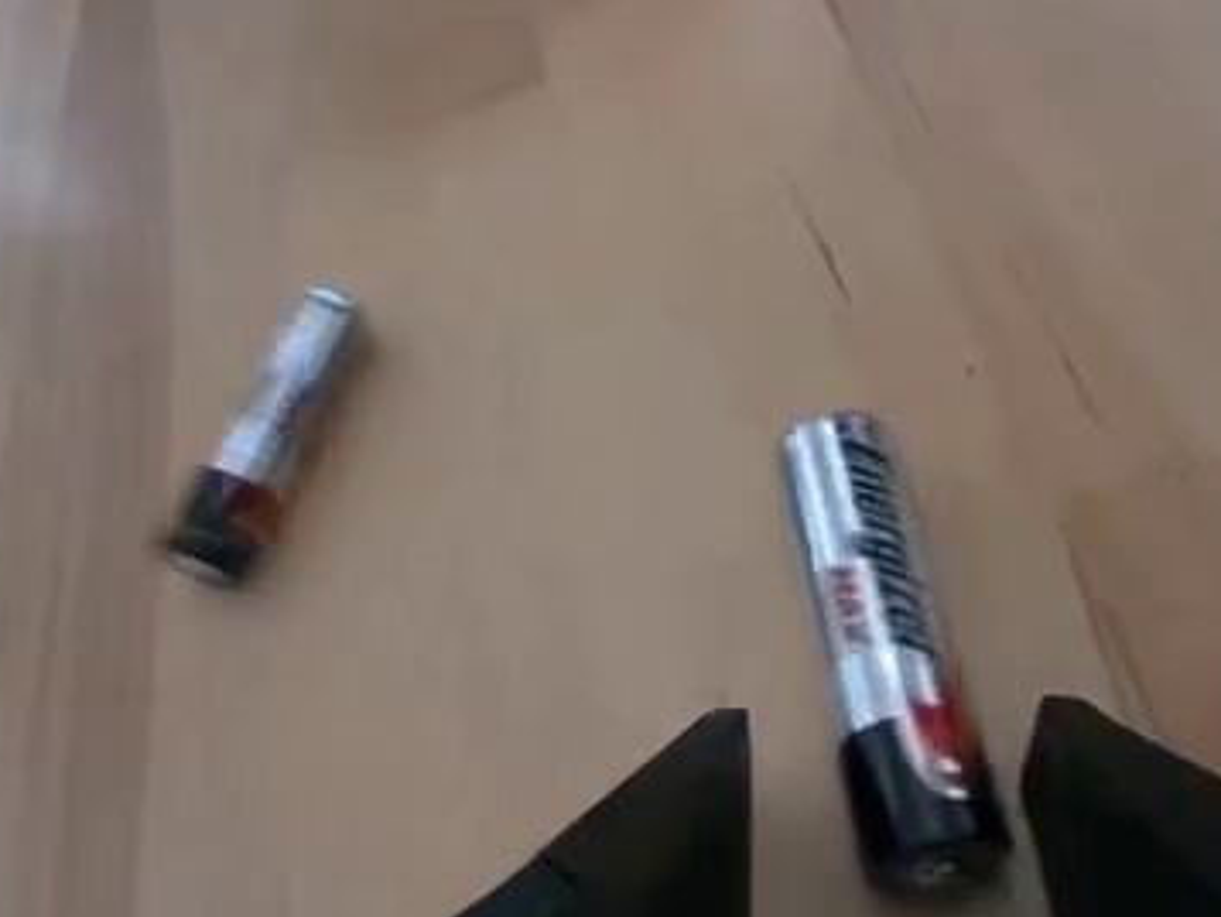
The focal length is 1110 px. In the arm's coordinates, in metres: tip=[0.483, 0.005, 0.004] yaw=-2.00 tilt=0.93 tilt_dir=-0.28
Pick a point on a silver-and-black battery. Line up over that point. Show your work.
Silver-and-black battery: pixel (880, 641)
Where the gripper would land: (879, 760)
Error right in the image ≈ 0.002 m
Error up in the image ≈ 0.007 m
Image right, in the arm's axes = (cos(yaw), sin(yaw)) = (cos(-2.00), sin(-2.00)) = (-0.416, -0.909)
Image up, in the arm's axes = (-sin(yaw), cos(yaw)) = (0.909, -0.416)
Move = error right · image right + error up · image up = 0.002 · (-0.416, -0.909) + 0.007 · (0.909, -0.416) = (0.006, -0.005) m
Target = tip + move = (0.483, 0.005) + (0.006, -0.005) = (0.489, 0.000) m
Length of the move = √(0.006² + (-0.005)²) = 0.008 m
Lined up to begin with (within 0.02 m)? 0.008 < 0.02, so yes
